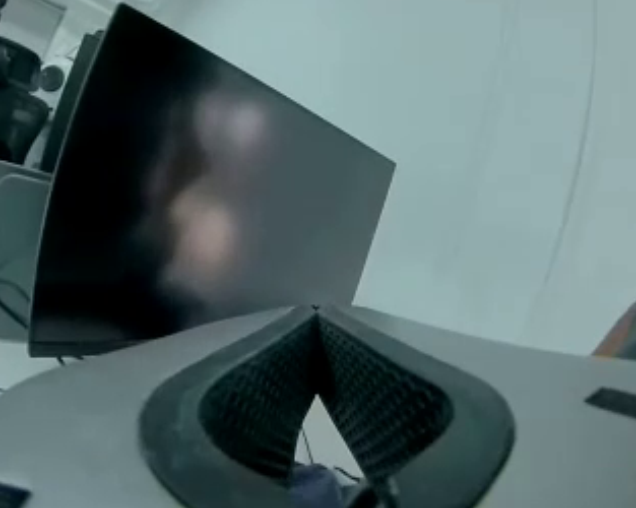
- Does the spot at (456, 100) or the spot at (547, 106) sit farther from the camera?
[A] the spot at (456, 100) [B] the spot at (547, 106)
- [A]
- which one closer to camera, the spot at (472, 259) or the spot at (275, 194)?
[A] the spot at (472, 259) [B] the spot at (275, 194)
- [B]
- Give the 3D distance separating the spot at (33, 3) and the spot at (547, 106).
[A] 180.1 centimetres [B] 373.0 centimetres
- [B]
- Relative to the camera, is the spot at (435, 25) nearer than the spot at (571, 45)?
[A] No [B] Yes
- [A]
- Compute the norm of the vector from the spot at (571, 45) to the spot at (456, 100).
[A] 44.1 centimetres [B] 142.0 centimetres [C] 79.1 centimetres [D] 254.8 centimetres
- [A]
